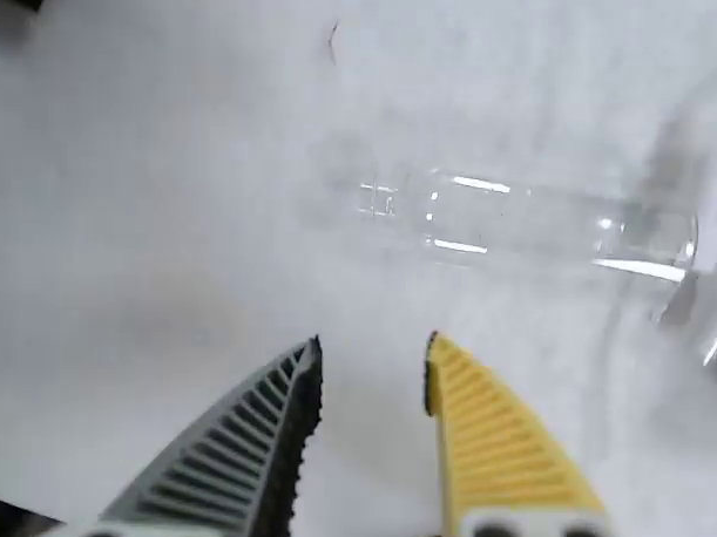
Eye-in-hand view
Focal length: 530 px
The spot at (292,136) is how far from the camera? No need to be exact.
Roughly 208 millimeters

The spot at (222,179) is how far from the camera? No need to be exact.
Roughly 212 millimeters

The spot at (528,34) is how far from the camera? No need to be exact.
Roughly 196 millimeters

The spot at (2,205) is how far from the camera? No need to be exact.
Roughly 218 millimeters

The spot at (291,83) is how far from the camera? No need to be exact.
Roughly 203 millimeters

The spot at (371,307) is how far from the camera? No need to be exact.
Roughly 224 millimeters

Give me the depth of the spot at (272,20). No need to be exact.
Roughly 198 millimeters

